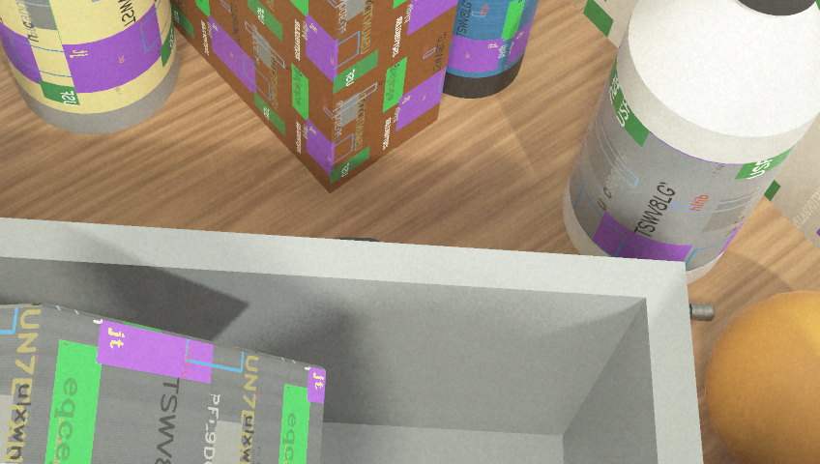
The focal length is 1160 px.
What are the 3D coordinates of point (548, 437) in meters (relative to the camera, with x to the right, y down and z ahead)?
(0.050, 0.074, 0.415)

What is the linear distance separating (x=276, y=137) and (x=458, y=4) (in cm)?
9.3

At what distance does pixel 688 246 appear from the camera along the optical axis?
41.8 centimetres

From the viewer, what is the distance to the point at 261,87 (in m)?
0.450

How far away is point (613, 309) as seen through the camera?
320 millimetres

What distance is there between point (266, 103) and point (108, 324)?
256 millimetres

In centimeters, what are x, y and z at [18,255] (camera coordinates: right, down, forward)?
(-10.3, 0.6, 30.4)

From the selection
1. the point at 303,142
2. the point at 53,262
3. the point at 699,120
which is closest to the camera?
the point at 53,262

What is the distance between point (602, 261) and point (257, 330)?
10.3 cm

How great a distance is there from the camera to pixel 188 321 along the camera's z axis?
337 mm

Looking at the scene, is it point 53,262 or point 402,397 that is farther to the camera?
point 402,397

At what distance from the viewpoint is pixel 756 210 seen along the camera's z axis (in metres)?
0.471

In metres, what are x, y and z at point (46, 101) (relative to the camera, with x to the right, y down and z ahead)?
(-0.141, -0.050, 0.448)

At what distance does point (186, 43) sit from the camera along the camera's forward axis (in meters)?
0.488

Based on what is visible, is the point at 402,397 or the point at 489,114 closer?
the point at 402,397

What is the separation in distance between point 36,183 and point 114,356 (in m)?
0.262

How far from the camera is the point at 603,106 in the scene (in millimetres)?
398

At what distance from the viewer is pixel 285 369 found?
0.258 metres

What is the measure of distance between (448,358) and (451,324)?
2.5 centimetres

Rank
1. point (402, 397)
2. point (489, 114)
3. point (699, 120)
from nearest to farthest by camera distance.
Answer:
point (699, 120), point (402, 397), point (489, 114)

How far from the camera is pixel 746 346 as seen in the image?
1.261ft

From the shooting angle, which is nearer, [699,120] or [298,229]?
[699,120]

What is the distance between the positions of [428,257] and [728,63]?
0.364ft
